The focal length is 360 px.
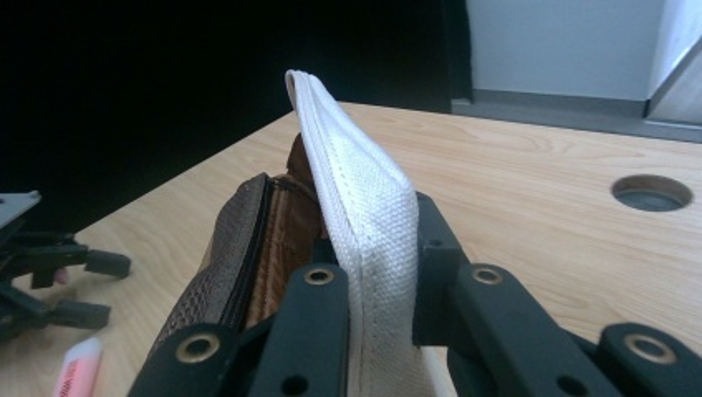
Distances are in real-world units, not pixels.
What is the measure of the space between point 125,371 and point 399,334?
29.0 cm

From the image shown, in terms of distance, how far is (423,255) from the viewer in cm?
7.7

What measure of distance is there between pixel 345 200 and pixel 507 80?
191.1 cm

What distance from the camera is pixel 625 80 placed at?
4.632 ft

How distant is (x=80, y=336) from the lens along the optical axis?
324mm

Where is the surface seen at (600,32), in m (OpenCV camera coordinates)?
(0.966, -0.641, 1.379)

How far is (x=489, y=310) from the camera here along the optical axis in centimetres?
6.1

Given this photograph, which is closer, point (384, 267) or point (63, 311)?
point (384, 267)

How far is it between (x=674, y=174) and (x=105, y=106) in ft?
2.678

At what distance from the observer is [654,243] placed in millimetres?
243

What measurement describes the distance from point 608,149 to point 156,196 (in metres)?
0.572

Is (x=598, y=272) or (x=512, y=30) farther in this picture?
(x=512, y=30)

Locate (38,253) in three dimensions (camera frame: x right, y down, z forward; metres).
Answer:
(-0.293, 0.053, 0.336)

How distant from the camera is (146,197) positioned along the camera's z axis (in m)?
0.543

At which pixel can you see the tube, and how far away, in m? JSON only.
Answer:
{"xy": [78, 364], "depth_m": 0.276}

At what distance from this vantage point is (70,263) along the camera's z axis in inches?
13.94

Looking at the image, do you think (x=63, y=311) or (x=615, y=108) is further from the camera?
(x=615, y=108)

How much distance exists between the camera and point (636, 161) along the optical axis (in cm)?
31.5
